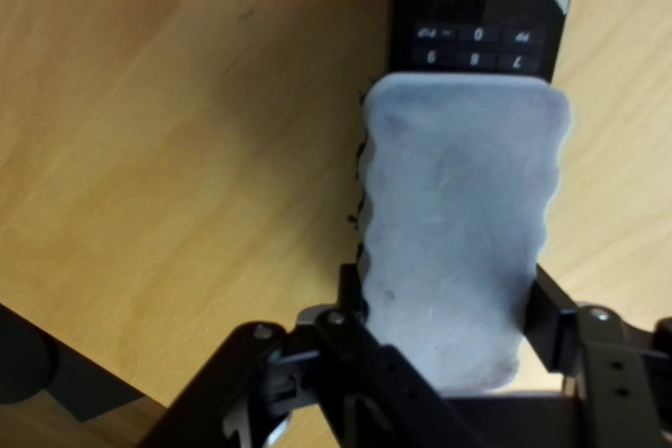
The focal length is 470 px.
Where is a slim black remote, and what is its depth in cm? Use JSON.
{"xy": [478, 44], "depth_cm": 13.6}
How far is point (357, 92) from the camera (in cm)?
17.7
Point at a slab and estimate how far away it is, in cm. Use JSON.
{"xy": [457, 224], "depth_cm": 13.9}
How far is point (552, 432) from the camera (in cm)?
8.6
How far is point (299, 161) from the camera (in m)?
0.188
